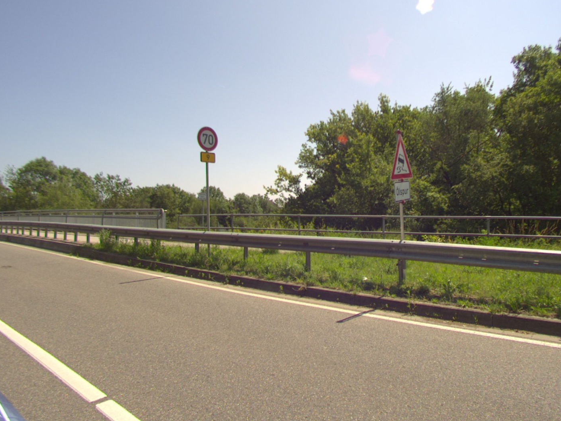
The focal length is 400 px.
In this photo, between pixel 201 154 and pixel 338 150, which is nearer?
pixel 201 154

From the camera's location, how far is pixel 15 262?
502 inches

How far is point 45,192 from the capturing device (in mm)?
52342

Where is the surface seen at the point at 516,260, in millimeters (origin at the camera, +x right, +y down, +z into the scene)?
(3283, 680, 5324)

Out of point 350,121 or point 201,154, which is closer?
point 201,154

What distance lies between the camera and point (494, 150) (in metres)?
18.4

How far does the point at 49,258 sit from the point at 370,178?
44.4ft

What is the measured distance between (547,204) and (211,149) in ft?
62.8

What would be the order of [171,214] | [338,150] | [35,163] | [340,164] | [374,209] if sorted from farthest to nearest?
[171,214] > [35,163] > [338,150] > [340,164] > [374,209]

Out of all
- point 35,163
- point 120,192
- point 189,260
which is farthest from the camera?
point 120,192

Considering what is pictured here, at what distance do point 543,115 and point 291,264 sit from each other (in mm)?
17431

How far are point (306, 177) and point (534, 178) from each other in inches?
601

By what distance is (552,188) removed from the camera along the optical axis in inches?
724

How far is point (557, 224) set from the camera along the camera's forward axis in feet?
55.8

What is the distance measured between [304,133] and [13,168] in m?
45.8

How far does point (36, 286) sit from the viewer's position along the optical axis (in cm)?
841

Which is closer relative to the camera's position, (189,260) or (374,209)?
(189,260)

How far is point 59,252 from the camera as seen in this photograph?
15676mm

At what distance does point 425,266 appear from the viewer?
778cm

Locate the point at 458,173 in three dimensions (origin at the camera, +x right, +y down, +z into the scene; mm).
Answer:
(9604, -1950, 20745)

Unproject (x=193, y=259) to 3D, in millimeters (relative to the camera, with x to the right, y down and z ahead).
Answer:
(-2024, 1121, 9617)

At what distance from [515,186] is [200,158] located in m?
15.6

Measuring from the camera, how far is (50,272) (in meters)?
10.4
